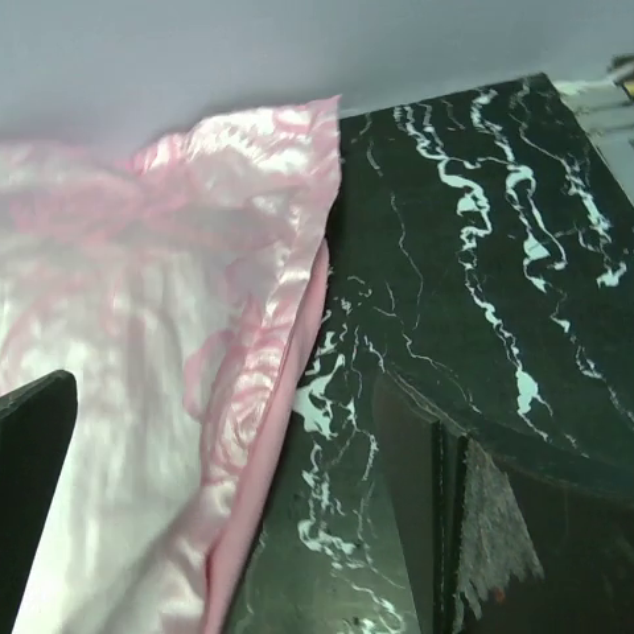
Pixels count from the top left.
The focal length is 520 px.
With respect to the fingers, the pillow @ x=151, y=276 is located on the left.
Ignoring sideways offset, the pillow @ x=151, y=276 is ahead of the fingertips along the tool axis by 14.1 centimetres.
